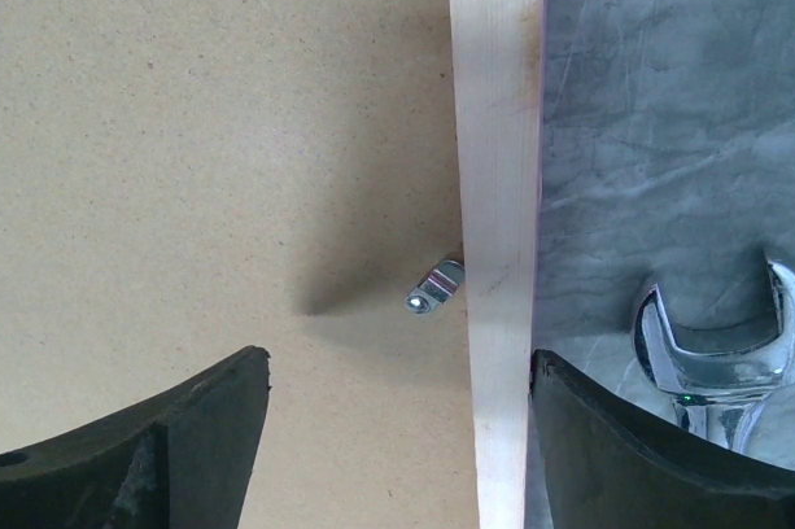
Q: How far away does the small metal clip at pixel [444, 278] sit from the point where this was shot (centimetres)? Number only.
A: 15
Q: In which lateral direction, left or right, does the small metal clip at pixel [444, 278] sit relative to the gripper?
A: right
